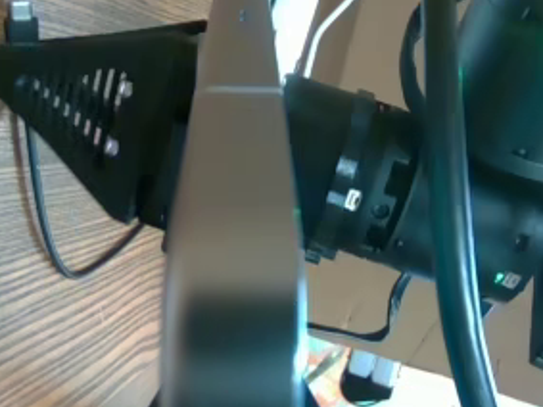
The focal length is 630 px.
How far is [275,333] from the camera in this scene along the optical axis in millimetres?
56

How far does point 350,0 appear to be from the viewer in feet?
2.684

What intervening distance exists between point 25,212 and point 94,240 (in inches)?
2.97

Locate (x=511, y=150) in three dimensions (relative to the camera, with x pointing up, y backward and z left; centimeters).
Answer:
(1.5, -18.3, -6.9)

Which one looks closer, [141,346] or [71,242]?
[71,242]

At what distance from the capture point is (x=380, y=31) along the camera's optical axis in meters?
0.931

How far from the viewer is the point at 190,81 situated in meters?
0.196

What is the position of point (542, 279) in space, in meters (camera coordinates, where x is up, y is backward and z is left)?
(-0.024, -0.205, -0.086)

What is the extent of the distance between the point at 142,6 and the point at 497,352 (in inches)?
31.16

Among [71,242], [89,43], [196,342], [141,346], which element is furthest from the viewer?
[141,346]

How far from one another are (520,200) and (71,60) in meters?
0.154

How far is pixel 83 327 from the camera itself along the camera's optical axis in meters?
0.374

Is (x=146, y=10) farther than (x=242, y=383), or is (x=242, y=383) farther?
(x=146, y=10)

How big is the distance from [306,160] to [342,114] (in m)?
0.020

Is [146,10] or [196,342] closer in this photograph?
[196,342]

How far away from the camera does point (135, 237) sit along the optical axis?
0.406 m

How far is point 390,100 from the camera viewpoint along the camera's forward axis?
0.942 m

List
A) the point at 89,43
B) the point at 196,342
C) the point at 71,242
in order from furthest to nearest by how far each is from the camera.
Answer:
the point at 71,242 > the point at 89,43 > the point at 196,342

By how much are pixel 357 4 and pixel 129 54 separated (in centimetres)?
77.7

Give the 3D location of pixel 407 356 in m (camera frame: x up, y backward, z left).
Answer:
(-0.233, -0.976, -0.207)

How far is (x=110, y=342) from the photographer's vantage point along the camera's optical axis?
1.374 ft

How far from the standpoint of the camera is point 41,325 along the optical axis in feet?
1.069

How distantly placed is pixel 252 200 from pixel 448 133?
0.269ft
